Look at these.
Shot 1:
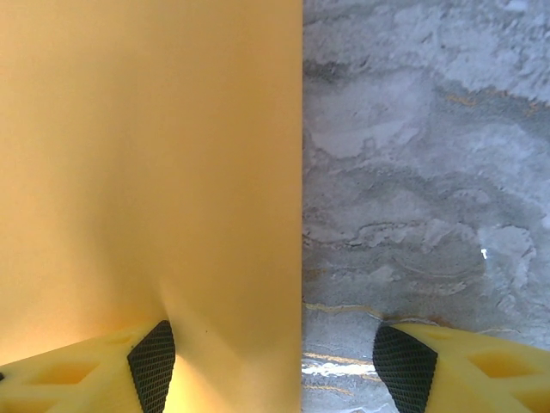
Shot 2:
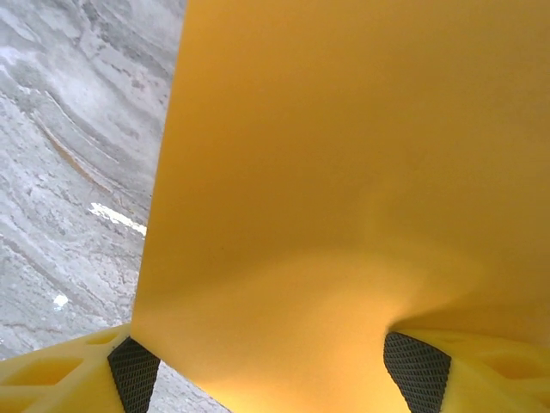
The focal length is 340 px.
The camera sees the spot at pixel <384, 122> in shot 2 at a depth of 6 centimeters.
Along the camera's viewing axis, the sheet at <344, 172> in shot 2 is 7 centimeters out.
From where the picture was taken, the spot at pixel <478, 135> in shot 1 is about 7 centimeters away.
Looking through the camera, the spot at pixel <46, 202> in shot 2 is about 10 centimeters away.
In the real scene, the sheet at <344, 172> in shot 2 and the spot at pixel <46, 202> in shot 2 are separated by 9 centimeters, point to point.
